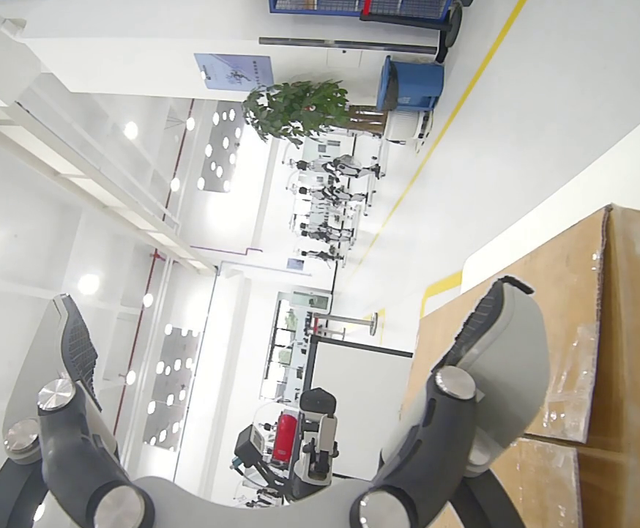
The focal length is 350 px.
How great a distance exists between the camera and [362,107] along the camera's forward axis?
3881 millimetres

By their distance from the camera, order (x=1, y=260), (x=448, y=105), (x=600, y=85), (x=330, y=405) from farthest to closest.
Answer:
1. (x=1, y=260)
2. (x=448, y=105)
3. (x=600, y=85)
4. (x=330, y=405)

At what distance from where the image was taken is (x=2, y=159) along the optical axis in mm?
4415

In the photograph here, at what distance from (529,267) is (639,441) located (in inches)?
4.74

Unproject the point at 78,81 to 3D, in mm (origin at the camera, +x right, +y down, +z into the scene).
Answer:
(-3227, -2408, 4179)

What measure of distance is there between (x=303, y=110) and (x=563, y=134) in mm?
2472

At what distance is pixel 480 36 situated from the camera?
2.807 metres

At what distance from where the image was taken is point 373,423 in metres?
0.962

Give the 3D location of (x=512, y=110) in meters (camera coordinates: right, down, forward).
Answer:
(1.043, -0.820, 2.129)

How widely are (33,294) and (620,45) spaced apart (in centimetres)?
689.8

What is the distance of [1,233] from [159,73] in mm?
3386

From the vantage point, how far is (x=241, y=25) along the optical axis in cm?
344.3

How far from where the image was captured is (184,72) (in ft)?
12.729

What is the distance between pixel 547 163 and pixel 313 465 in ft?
5.672

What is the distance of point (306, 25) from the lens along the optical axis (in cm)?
346.6

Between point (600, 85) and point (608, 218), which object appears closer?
point (608, 218)

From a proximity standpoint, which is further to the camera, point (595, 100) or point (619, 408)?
point (595, 100)

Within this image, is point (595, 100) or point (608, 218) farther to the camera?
point (595, 100)

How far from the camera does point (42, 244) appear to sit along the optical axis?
5.119m

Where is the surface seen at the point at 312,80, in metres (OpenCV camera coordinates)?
(-0.101, -1.910, 3.830)

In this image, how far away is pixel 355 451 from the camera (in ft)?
3.083

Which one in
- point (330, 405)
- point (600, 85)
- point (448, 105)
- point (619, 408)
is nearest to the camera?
point (619, 408)

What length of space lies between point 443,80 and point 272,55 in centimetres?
170.7
